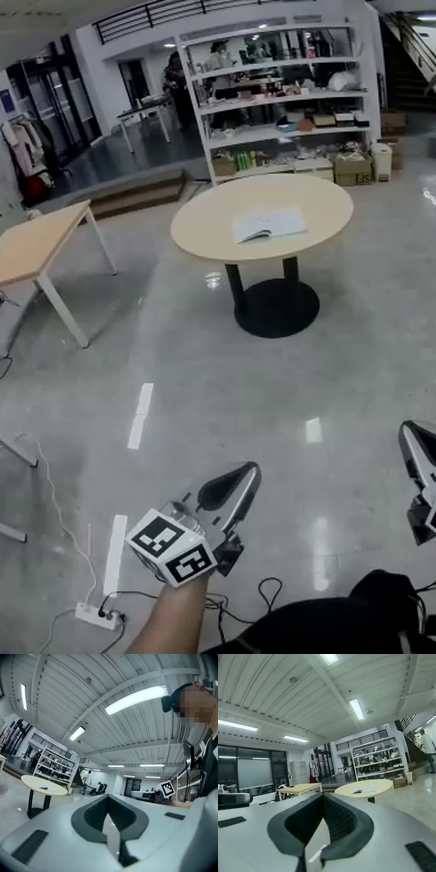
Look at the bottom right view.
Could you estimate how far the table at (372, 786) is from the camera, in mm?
1337 mm

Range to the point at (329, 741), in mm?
4949 mm

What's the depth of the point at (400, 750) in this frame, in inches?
116.3 in

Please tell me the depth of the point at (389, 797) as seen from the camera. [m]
2.330 m

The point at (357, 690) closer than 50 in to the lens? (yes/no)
no

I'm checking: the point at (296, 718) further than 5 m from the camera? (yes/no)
no

